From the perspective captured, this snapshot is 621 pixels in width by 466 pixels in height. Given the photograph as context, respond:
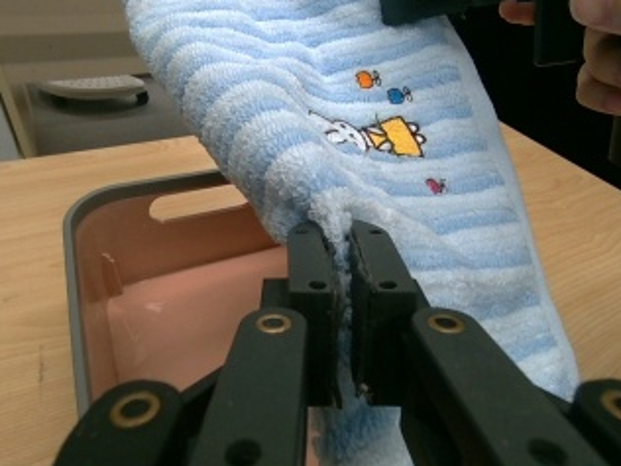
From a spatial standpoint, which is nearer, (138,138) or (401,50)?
(401,50)

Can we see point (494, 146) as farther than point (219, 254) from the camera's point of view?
No

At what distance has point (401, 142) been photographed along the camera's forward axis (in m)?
0.184

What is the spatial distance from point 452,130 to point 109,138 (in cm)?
164.7

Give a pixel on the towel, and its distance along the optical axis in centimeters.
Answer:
[366,124], 18.3 centimeters

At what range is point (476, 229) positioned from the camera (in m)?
0.176

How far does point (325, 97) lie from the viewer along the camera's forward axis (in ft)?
0.605

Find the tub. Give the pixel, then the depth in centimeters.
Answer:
(171,313), 31.7 centimeters

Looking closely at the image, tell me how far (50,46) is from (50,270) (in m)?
1.132

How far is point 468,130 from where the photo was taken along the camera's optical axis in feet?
0.626

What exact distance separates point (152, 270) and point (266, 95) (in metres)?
0.240

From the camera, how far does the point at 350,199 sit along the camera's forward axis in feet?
0.409

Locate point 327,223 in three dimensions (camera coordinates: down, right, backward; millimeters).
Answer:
(-3, 4, -114)

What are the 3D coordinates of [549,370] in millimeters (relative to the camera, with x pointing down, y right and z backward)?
(53, 92, -169)

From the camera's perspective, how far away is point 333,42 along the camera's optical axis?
0.195 meters

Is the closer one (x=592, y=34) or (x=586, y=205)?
(x=592, y=34)

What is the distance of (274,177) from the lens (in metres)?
0.120

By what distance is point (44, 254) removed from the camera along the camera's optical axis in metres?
0.349

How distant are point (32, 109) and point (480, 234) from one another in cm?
198.8
